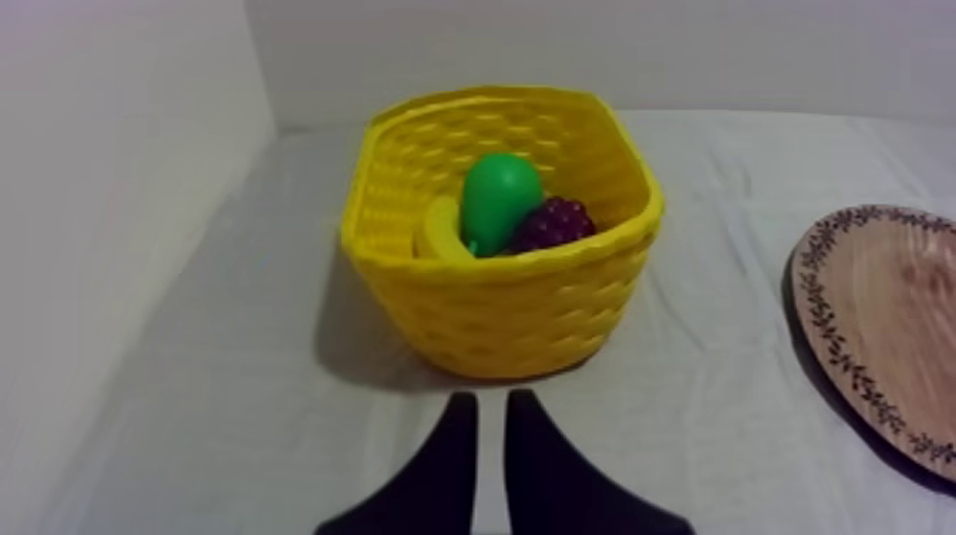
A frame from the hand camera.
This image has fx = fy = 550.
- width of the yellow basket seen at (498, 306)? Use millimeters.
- About 170 millimeters.
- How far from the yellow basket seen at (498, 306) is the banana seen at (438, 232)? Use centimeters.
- About 13.8 centimeters.
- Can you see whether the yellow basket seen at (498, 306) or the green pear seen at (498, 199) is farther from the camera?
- The green pear.
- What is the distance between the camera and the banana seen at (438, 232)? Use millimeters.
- About 399 millimeters.
